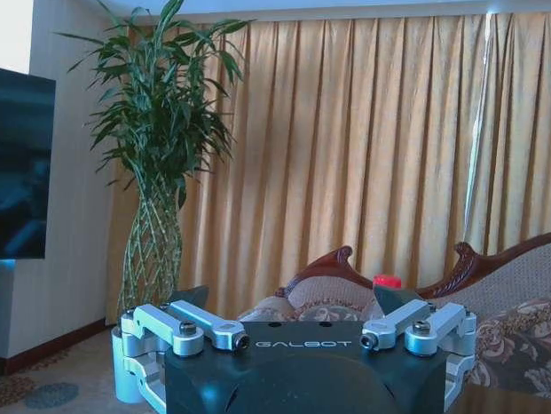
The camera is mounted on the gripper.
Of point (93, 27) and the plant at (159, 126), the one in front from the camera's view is the plant at (159, 126).
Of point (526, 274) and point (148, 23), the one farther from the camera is point (148, 23).
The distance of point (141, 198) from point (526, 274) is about 1.92 metres.
